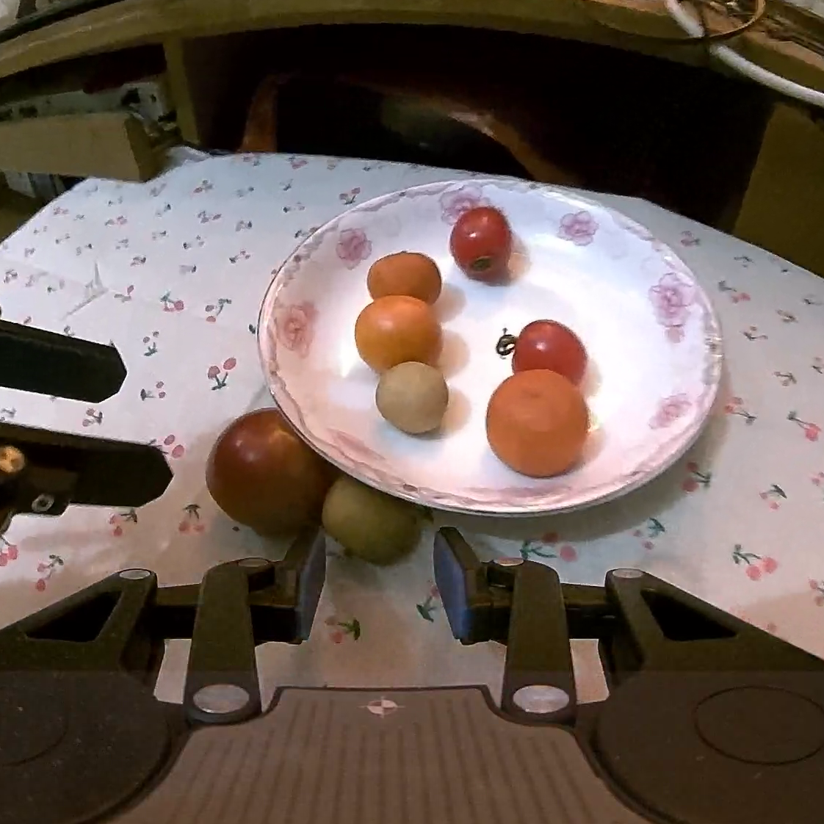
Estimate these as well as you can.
### If the image were rotated 90 degrees counterclockwise, would the large red fruit at <264, 469> be below or above the tan fruit at <410, 396>?
below

### A tight bounding box around the tan fruit at <410, 396> must grow to also include the large red fruit at <264, 469>. Which side edge has to be pushed outward, the right or left one?
left

